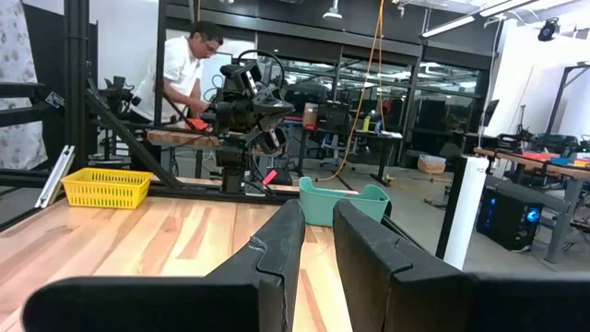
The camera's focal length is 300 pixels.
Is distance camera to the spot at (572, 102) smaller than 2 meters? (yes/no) no
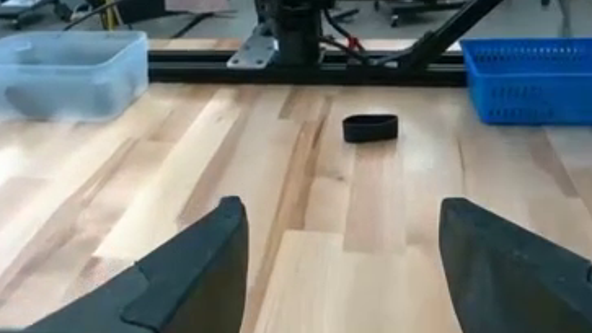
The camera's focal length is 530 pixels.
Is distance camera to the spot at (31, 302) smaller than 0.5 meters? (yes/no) yes
